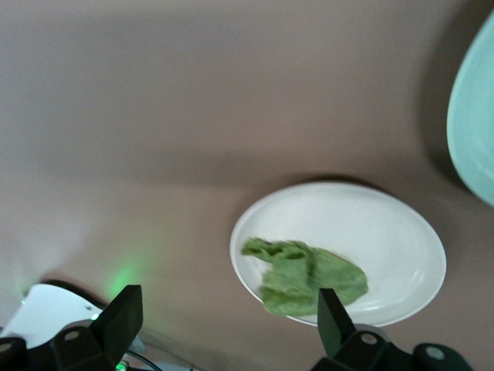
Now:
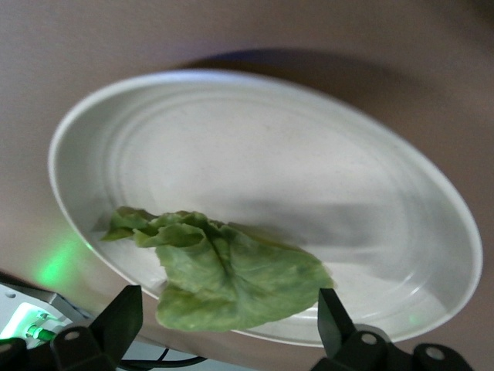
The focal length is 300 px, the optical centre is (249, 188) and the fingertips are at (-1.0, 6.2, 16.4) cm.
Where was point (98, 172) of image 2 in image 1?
[258, 222]
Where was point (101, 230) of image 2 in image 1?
[242, 249]
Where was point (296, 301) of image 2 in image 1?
[349, 295]
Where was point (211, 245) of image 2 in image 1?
[307, 259]
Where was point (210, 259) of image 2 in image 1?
[304, 268]
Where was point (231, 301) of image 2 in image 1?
[309, 296]
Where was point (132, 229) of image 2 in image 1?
[259, 249]
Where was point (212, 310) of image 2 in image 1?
[298, 301]
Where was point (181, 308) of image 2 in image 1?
[278, 300]
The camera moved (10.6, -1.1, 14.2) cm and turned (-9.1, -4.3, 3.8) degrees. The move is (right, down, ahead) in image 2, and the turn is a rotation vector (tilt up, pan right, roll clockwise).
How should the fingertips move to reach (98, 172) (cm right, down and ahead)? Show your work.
Same point in image 1: (258, 222)
Lens distortion: small
Without the rotation = (258, 222) rotated by (9.1, 4.3, -3.8) degrees = (281, 173)
Shift in x = 281 - 98 = 183 px
Pixels from centre = 281 - 249 = 32 px
Depth = (focal length * move right - pixels from centre * move ahead) / shift = (300 * 10.6 - 32 * 14.2) / 183 = (3180 - 454.4) / 183 = 2725.6 / 183 = 14.9 cm
Right of the camera = (x - centre x) * depth / focal length = (98 - 249) * 14.9 / 300 = -7.5 cm
Down from the camera = (y - centre y) * depth / focal length = (172 - 188) * 14.9 / 300 = -0.8 cm
Offset = (right, down, depth) - fingertips = (-7.5, -0.8, 14.9) - (-1.0, 6.2, 16.4) = (-6.5, -7.0, -1.5) cm
Would closing now pinch that exact spot? no
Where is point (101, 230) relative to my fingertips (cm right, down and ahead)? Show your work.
Same point in image 1: (242, 249)
Lens distortion: small
Without the rotation = (242, 249) rotated by (9.1, 4.3, -3.8) degrees = (267, 200)
Shift in x = 267 - 101 = 166 px
Pixels from centre = 267 - 249 = 18 px
Depth = (focal length * move right - pixels from centre * move ahead) / shift = (300 * 10.6 - 18 * 14.2) / 166 = (3180 - 255.6) / 166 = 2924.4 / 166 = 17.6 cm
Right of the camera = (x - centre x) * depth / focal length = (101 - 249) * 17.6 / 300 = -8.7 cm
Down from the camera = (y - centre y) * depth / focal length = (230 - 188) * 17.6 / 300 = 2.5 cm
Offset = (right, down, depth) - fingertips = (-8.7, 2.5, 17.6) - (-1.0, 6.2, 16.4) = (-7.7, -3.7, 1.2) cm
Would closing now pinch that exact spot? no
